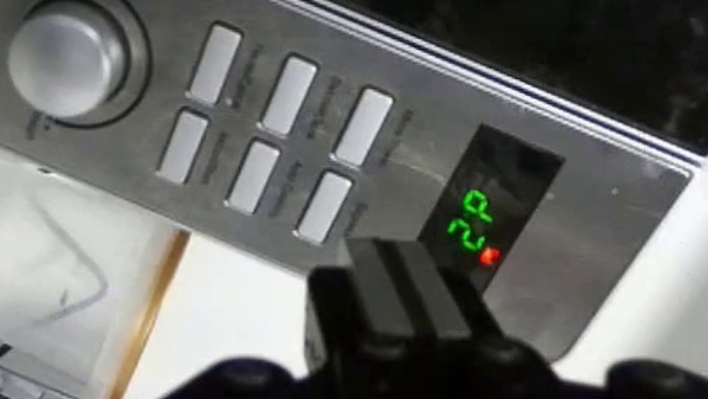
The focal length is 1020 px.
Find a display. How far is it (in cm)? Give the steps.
Pixel: (507, 186)
Edges: (447, 181), (524, 228)
Apparent size = √((524 − 447)² + (228 − 181)²) = 90 px
Physical size ≈ 2.4 cm
Distance from the camera = focal length × physical size ÷ apparent size = 1020 × 2.4 ÷ 90 = 27.2 cm
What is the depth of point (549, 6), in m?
0.245
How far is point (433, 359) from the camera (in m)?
0.128
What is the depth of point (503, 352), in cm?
12.9
